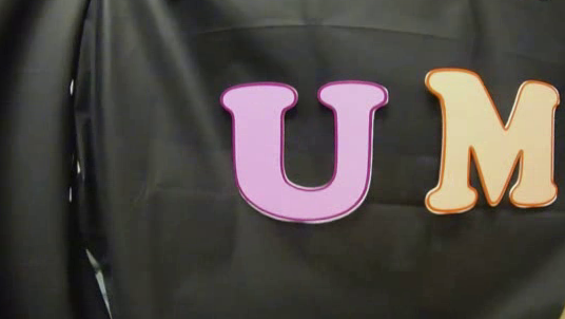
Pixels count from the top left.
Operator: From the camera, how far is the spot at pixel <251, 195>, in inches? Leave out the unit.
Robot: 24.7
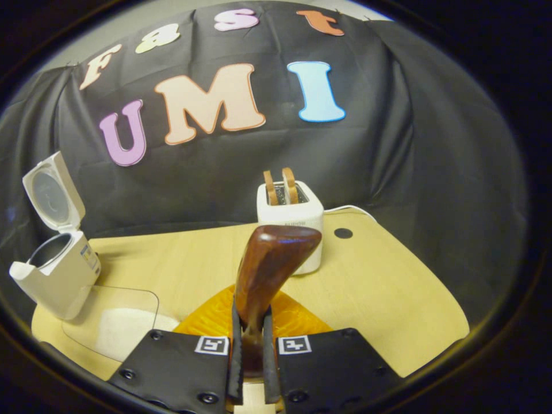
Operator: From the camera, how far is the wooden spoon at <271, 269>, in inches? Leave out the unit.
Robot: 3.1
